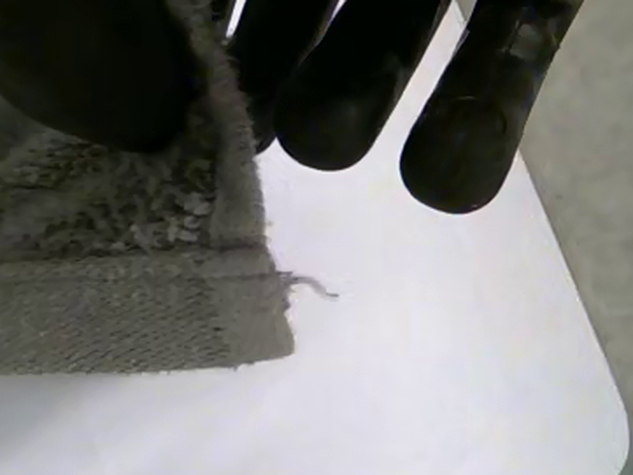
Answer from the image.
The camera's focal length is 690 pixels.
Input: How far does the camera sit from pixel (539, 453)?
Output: 60 centimetres
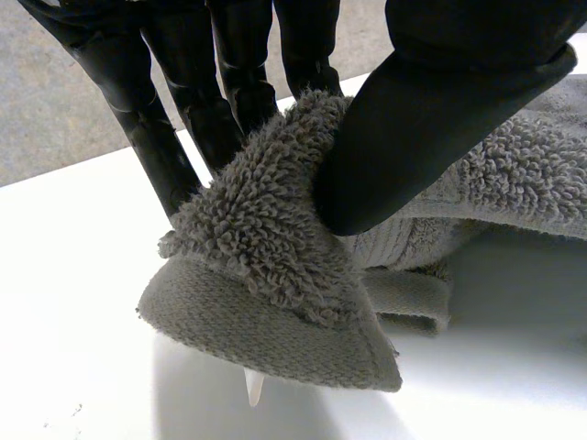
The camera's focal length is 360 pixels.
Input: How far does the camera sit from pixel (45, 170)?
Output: 63 centimetres
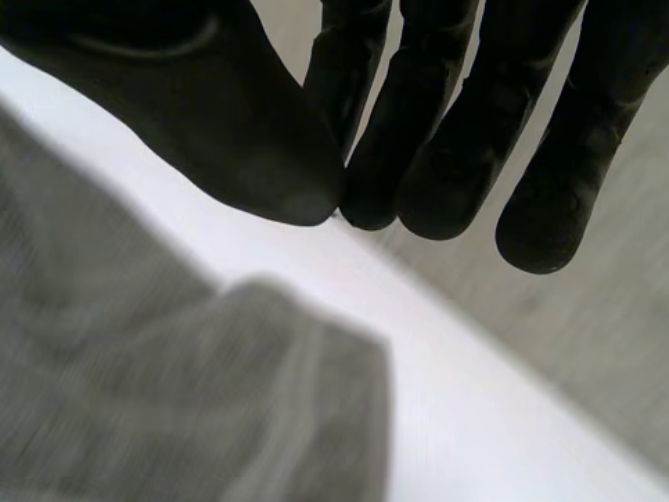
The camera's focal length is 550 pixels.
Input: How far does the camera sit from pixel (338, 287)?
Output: 62 centimetres
